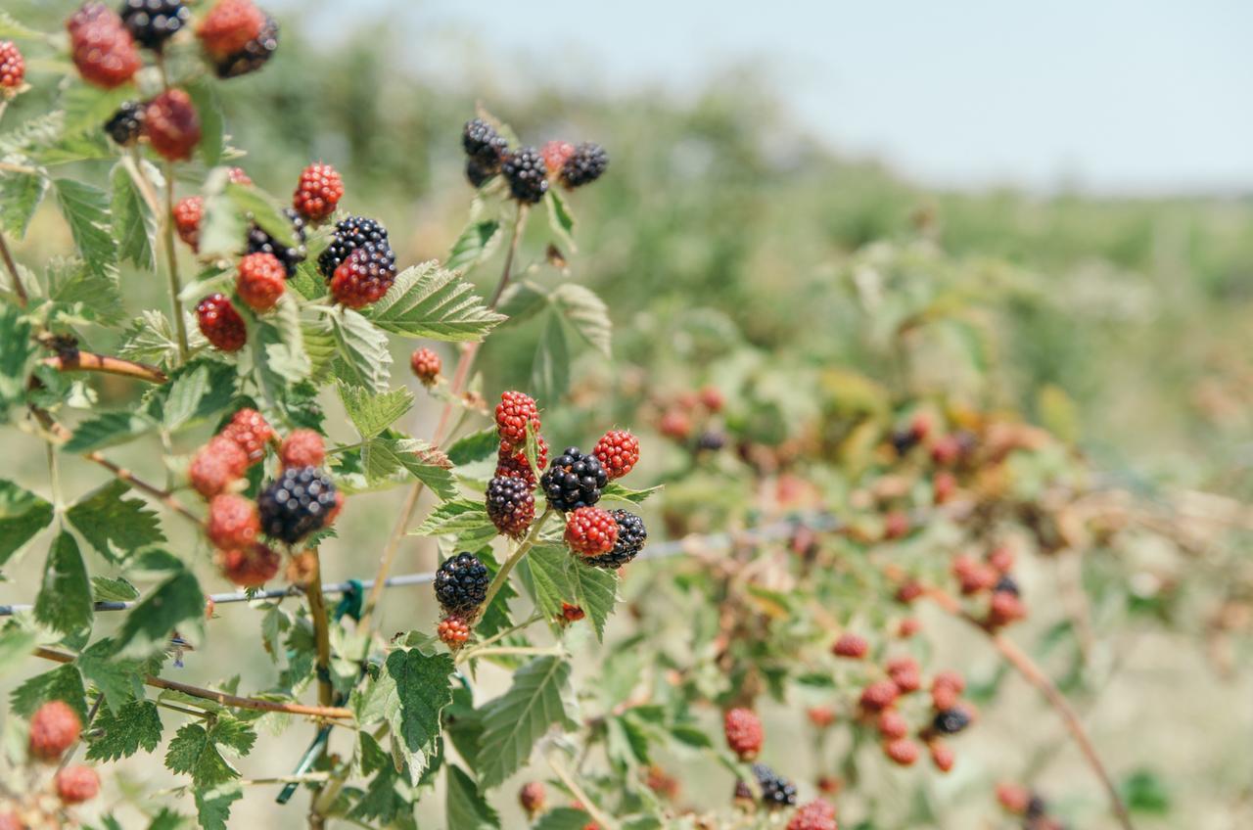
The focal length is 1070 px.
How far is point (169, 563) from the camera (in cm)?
25.8
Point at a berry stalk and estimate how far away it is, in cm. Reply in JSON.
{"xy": [517, 557], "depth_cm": 30.7}
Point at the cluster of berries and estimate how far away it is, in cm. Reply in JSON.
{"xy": [273, 502], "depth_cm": 25.7}
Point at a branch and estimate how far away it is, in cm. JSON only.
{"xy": [220, 695], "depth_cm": 31.8}
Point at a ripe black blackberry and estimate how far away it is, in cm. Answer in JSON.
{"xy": [296, 503], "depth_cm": 25.8}
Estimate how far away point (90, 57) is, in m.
0.245
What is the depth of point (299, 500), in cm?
25.8
